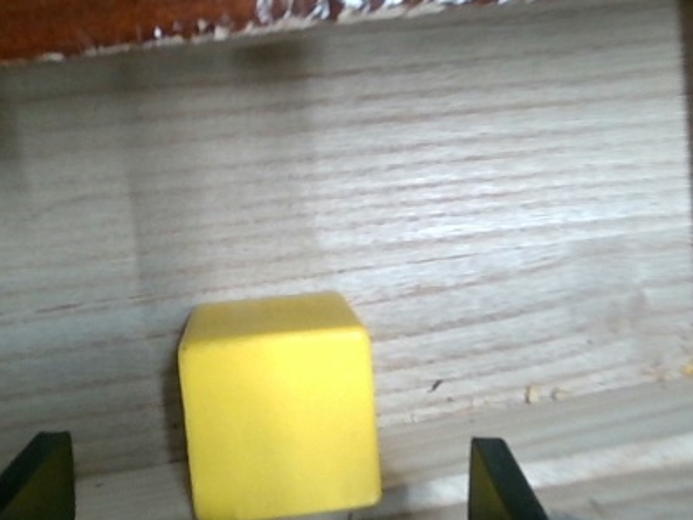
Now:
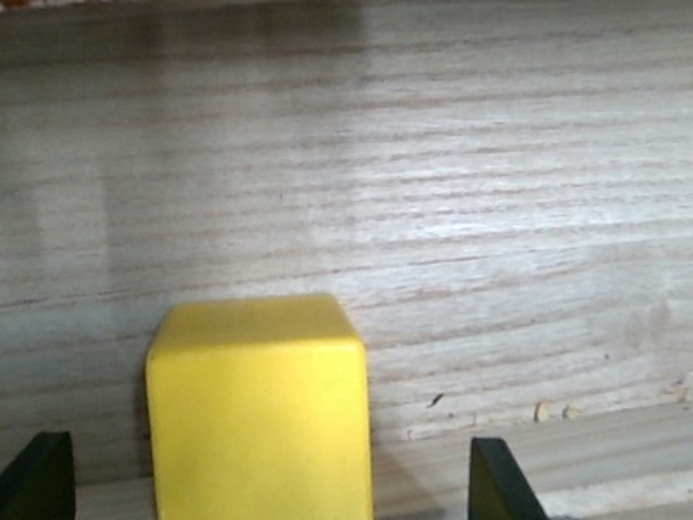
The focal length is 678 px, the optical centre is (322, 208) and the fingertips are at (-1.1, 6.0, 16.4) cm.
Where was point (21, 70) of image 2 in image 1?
[56, 100]
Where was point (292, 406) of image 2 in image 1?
[306, 392]
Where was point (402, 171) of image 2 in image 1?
[398, 180]
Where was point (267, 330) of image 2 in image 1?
[283, 325]
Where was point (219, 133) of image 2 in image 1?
[233, 151]
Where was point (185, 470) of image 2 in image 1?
[214, 449]
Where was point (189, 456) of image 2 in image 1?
[217, 436]
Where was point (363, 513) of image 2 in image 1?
[373, 485]
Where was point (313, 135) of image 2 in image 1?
[317, 149]
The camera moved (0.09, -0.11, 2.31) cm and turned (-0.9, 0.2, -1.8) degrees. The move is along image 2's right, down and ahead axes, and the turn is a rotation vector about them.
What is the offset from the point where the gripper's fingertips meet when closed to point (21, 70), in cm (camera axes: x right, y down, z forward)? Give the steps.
Match in image 1: (56, 100)
Lens distortion: small
Corrected for the turn = (56, 100) rotated by (0.9, -0.2, 1.8) degrees = (56, 81)
Shift in x = 56 - 21 = 35 px
Pixels from centre = 56 - 322 = -266 px
Depth = (focal length · move right - pixels from centre · move ahead) / shift = (678 · 0.09 - (-266) · 2.31) / 35 = (61.02 - (-614.46)) / 35 = 675.48 / 35 = 19.3 cm
Right of the camera = (x - centre x) · depth / focal length = (21 - 322) · 19.3 / 678 = -8.6 cm
Down from the camera = (y - centre y) · depth / focal length = (70 - 208) · 19.3 / 678 = -3.9 cm
From the fingertips = (right, down, depth) - fingertips = (-8.6, -3.9, 19.3) - (-1.1, 6.0, 16.4) = (-7.5, -9.9, 2.9) cm
If I closed now, would that point be between the fingertips? no
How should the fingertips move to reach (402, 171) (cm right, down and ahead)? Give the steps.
Match in image 1: (398, 180)
Lens distortion: small
Corrected for the turn = (398, 180) rotated by (0.9, -0.2, 1.8) degrees = (397, 172)
Shift in x = 397 - 402 = -5 px, too small to triangulate
Depth by eye ≈ 20.2 cm
Right of the camera = (x - centre x) · depth / focal length = (402 - 322) · 20.2 / 678 = 2.4 cm
Down from the camera = (y - centre y) · depth / focal length = (171 - 208) · 20.2 / 678 = -1.1 cm
From the fingertips = (right, down, depth) - fingertips = (2.4, -1.1, 20.2) - (-1.1, 6.0, 16.4) = (3.5, -7.1, 3.8) cm
If I closed now, would that point be between the fingertips? no
